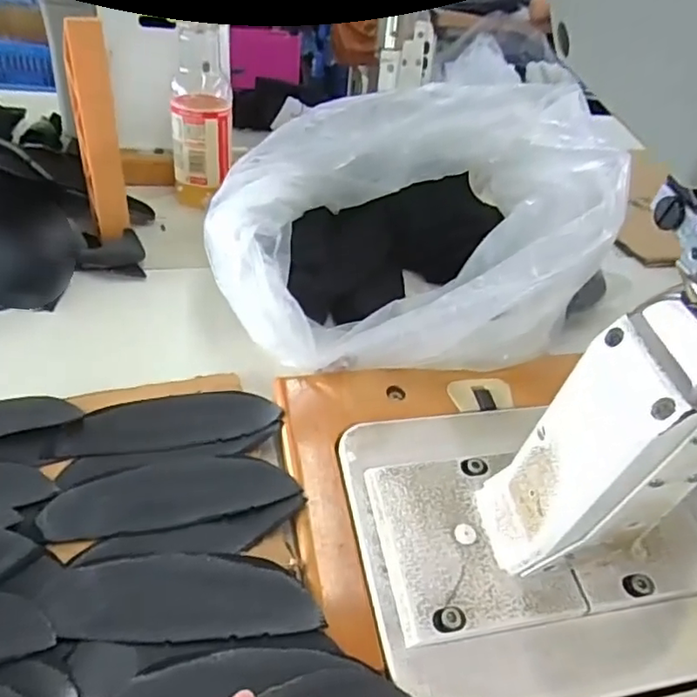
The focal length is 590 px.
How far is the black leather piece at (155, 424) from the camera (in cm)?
39.6
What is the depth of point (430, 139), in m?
0.40
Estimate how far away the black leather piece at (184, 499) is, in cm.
35.1
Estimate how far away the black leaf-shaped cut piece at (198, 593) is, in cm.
30.5
